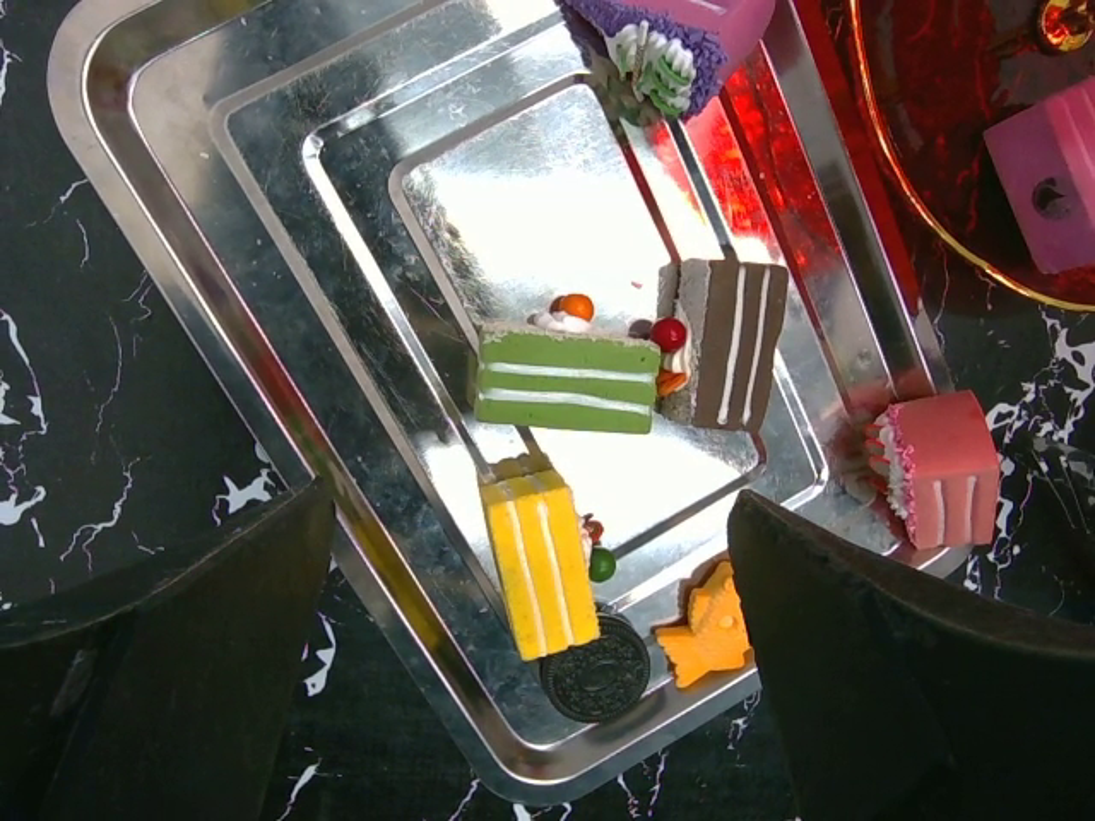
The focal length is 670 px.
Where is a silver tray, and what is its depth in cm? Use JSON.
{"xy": [344, 180], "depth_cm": 24.0}
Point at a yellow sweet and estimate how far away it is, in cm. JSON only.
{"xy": [534, 525], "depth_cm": 24.4}
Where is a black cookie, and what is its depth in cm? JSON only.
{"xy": [594, 683], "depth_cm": 28.1}
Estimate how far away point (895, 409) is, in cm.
27.1
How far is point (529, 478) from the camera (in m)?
0.255
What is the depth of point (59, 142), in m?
0.222
